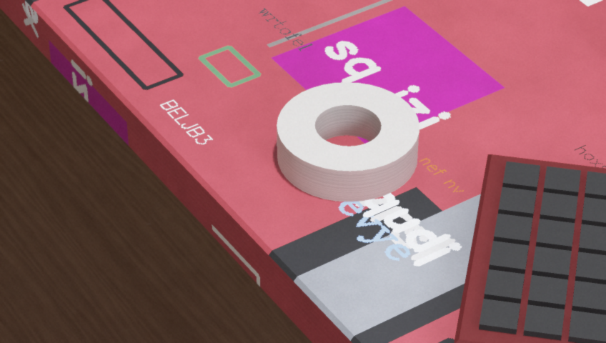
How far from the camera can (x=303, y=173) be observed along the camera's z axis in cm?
86.9

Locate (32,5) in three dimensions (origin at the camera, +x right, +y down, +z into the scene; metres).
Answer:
(-0.146, -0.090, 0.996)

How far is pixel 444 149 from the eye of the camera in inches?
35.46

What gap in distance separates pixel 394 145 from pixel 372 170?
2.0 centimetres

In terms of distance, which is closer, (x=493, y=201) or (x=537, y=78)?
(x=493, y=201)

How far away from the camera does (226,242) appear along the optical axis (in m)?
0.88

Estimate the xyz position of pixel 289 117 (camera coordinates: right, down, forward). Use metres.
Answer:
(-0.007, -0.026, 0.889)

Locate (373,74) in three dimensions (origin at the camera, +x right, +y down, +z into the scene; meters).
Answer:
(0.036, -0.050, 0.947)

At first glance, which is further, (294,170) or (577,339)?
(294,170)

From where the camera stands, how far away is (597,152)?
35.41 inches

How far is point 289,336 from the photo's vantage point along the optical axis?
2.07 metres

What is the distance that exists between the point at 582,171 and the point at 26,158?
5.000 ft

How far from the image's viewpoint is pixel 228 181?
882mm

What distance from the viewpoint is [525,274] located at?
31.97 inches

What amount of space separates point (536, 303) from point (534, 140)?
13.3 cm

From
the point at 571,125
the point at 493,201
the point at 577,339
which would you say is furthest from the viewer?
the point at 571,125

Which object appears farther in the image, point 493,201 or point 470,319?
point 493,201

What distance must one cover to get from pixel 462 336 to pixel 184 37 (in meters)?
0.27

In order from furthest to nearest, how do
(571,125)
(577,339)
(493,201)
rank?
(571,125) > (493,201) > (577,339)

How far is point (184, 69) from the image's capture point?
0.95 m

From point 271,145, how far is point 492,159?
0.11m

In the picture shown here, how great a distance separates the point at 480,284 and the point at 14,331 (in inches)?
52.78

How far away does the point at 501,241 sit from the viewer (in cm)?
82.8
